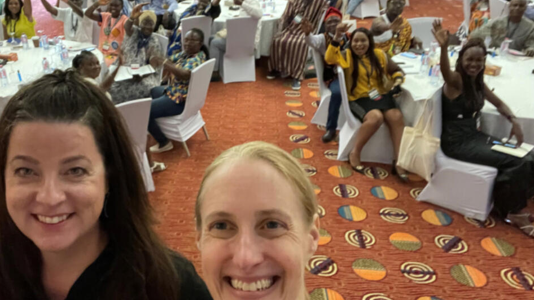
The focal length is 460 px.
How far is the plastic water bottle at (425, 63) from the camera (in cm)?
436.7
